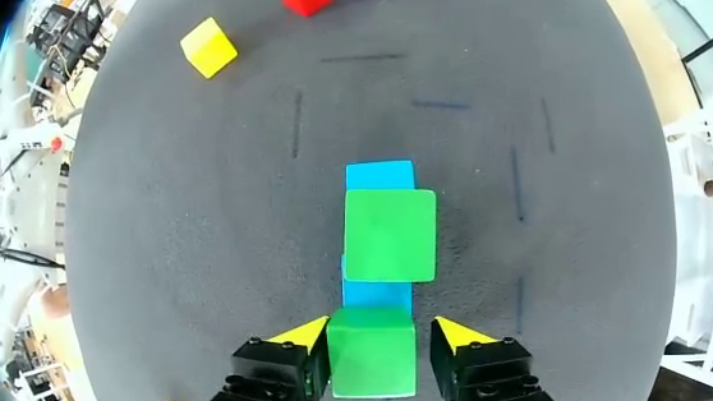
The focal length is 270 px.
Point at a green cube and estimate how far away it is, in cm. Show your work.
Pixel: (390, 231)
Edges: (389, 190), (389, 281)
Size in the image = 281 − 190 = 91 px
Real size ≈ 2.9 cm
Distance = focal length × real size / size in the image = 270 × 2.9 / 91 = 8.6 cm
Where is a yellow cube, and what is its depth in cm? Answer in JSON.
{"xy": [208, 47], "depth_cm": 12.2}
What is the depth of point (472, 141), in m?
0.149
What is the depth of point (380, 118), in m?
0.148
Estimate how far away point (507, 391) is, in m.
0.061
